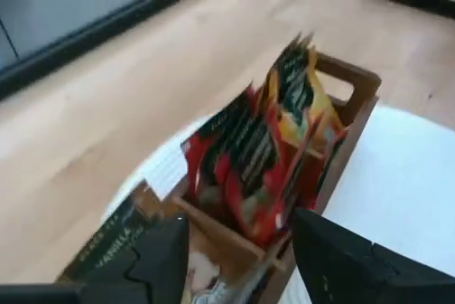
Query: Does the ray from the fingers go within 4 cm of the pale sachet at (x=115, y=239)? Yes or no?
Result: no
